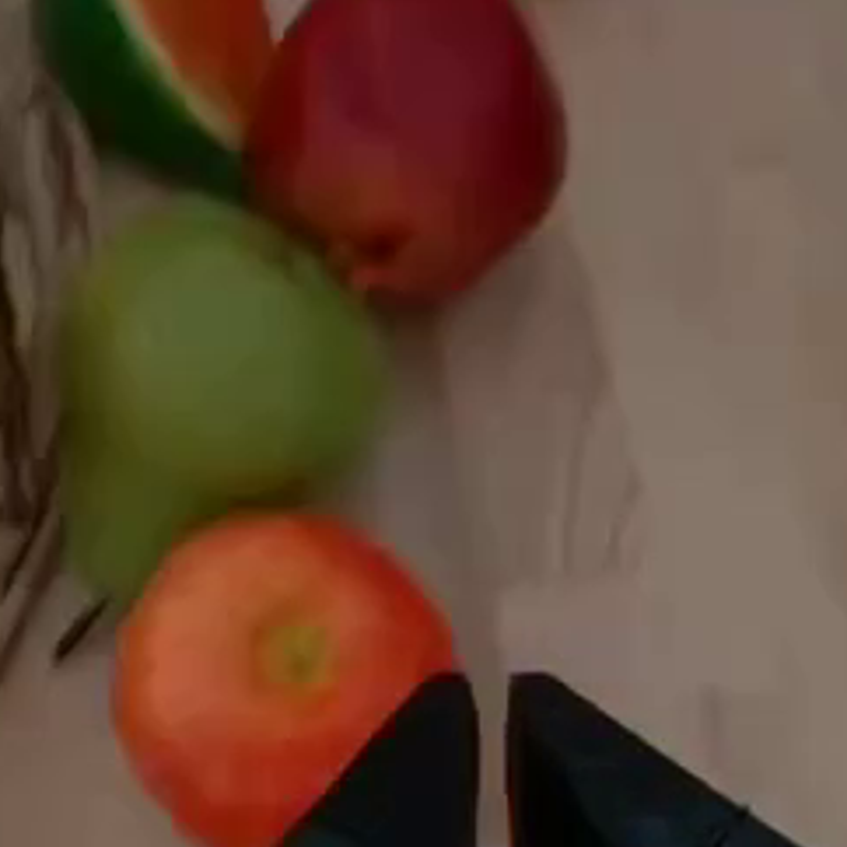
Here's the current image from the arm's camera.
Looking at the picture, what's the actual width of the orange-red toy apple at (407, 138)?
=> Roughly 7 centimeters
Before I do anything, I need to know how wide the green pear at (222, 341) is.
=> Roughly 7 centimeters
